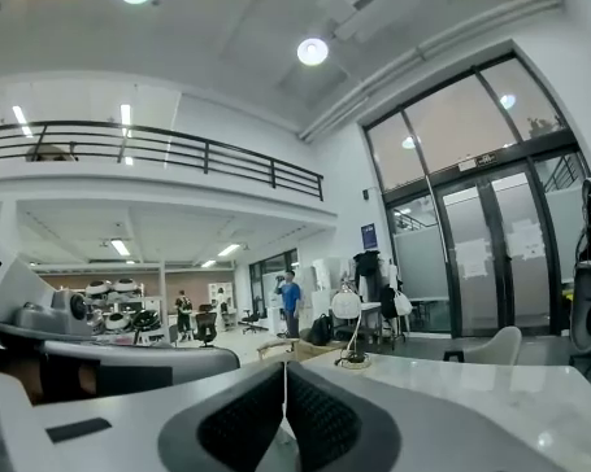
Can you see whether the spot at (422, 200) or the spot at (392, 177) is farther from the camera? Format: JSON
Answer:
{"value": "spot at (392, 177)"}
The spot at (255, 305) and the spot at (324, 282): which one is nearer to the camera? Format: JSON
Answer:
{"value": "spot at (324, 282)"}
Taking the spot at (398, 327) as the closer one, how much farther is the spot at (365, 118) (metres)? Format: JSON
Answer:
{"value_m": 1.05}
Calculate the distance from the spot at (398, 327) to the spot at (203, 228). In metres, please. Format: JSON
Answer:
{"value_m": 4.13}
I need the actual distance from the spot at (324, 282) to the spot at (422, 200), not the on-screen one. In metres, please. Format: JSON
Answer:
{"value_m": 2.36}
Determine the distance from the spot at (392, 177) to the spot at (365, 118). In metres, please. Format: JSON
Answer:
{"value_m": 1.44}
